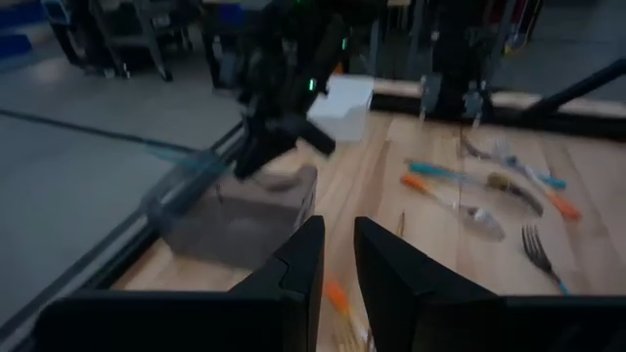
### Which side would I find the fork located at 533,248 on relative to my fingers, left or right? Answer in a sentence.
Aligning the TCP with the fork located at 533,248 requires a shift to the right.

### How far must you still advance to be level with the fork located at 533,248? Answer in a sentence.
Looking down the gripper's axis, the fingertips are behind the fork located at 533,248 by 24.4 centimetres.

